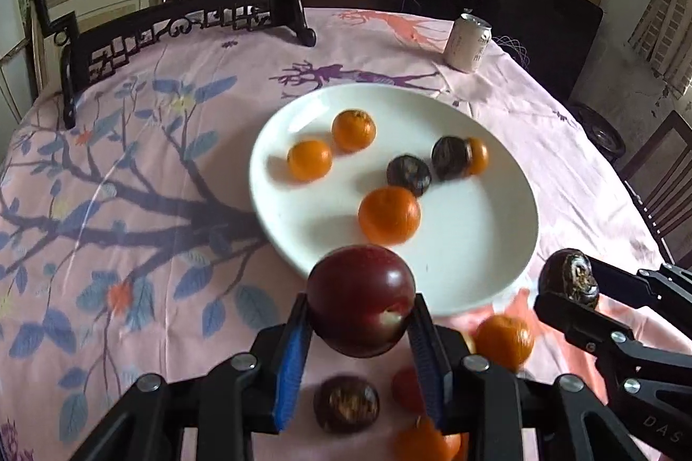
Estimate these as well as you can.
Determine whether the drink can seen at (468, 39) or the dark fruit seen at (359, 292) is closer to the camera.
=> the dark fruit
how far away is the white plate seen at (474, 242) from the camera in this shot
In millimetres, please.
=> about 267 millimetres
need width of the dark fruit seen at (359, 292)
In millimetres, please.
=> about 35 millimetres
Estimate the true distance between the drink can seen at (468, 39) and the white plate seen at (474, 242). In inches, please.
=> about 13.7 inches
